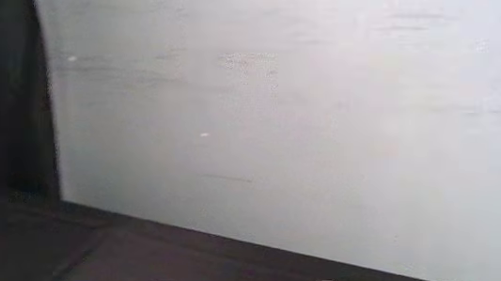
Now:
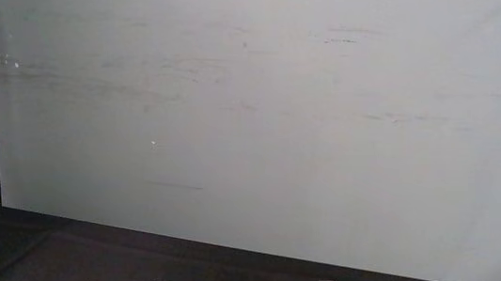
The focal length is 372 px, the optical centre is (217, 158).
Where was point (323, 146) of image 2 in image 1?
[382, 140]
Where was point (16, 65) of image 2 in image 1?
[73, 58]
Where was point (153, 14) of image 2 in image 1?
[205, 5]
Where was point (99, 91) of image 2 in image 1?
[151, 84]
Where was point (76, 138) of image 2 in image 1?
[129, 130]
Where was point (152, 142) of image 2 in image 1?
[203, 134]
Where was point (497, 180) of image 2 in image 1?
out of view
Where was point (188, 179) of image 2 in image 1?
[239, 172]
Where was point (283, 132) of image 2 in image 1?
[339, 125]
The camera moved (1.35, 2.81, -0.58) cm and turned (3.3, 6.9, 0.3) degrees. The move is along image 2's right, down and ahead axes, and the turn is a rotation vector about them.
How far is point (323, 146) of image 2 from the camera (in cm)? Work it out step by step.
Match in image 1: (382, 140)
Lens distortion: small
With the camera's turn undone = (382, 140) rotated by (-3.3, -6.9, -0.3) degrees = (331, 161)
Shift in y = 161 - 146 = 15 px
Pixels from centre = 161 - 158 = 3 px
Depth = (focal length * move down - pixels from centre * move ahead) / shift = (372 * 2.81 - 3 * (-0.58)) / 15 = (1045.32 - (-1.74)) / 15 = 1047.06 / 15 = 69.8 cm
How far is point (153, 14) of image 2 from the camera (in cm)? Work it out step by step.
Match in image 1: (205, 5)
Lens distortion: small
With the camera's turn undone = (205, 5) rotated by (-3.3, -6.9, -0.3) degrees = (160, 28)
Shift in y = 28 - 14 = 14 px
Pixels from centre = 28 - 158 = -130 px
Depth = (focal length * move down - pixels from centre * move ahead) / shift = (372 * 2.81 - (-130) * (-0.58)) / 14 = (1045.32 - 75.4) / 14 = 969.92 / 14 = 69.3 cm
